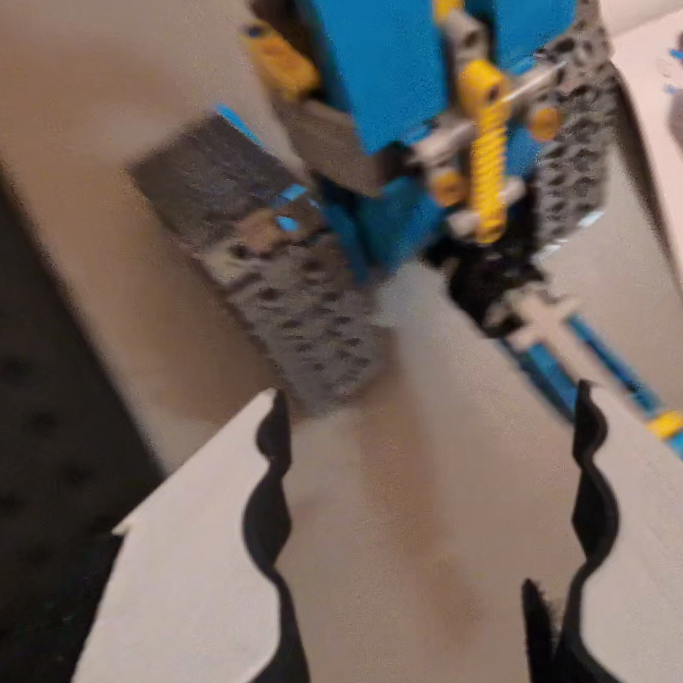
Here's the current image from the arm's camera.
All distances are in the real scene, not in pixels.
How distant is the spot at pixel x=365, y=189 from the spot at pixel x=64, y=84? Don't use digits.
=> Sixteen centimetres
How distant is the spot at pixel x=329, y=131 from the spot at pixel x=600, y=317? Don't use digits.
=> Nineteen centimetres
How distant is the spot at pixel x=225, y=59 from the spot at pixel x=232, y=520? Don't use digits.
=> Twenty-three centimetres
